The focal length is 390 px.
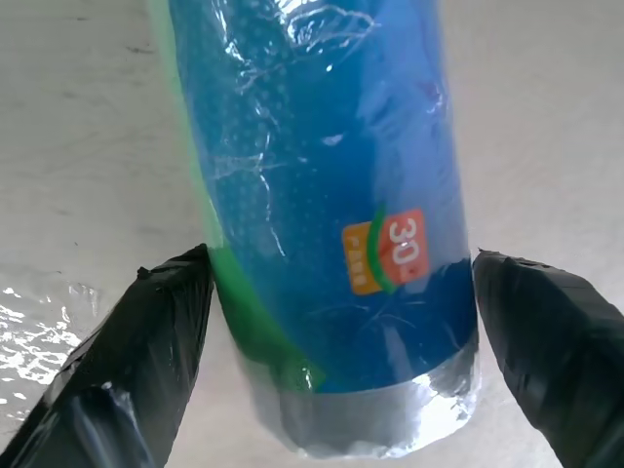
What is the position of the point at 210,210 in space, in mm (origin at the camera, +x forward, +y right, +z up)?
(75, -19, 5)

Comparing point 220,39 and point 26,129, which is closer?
point 220,39

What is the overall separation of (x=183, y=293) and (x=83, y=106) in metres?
0.057

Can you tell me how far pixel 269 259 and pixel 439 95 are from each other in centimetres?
4.4

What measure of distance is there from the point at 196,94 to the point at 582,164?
12.7 centimetres

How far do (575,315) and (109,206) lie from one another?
10.8cm

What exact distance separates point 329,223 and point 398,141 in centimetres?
1.9

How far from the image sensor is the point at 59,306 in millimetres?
110

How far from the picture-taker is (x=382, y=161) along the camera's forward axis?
0.066 m

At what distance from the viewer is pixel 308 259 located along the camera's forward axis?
0.068 m

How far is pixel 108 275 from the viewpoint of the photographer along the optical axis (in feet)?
0.355

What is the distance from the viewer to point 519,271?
0.079 metres

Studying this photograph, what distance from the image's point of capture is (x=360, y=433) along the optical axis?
76 mm

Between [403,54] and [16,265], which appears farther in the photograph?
[16,265]

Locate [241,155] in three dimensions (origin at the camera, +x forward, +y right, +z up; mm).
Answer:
(66, -11, 13)

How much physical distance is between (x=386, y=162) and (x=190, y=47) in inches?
1.52

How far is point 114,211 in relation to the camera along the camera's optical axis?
10.3cm

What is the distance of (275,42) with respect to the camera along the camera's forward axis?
6.0 cm

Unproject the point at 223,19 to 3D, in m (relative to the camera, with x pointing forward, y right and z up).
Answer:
(0.061, -0.013, 0.034)

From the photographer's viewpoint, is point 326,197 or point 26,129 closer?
point 326,197

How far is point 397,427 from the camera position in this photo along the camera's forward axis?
7.6 centimetres
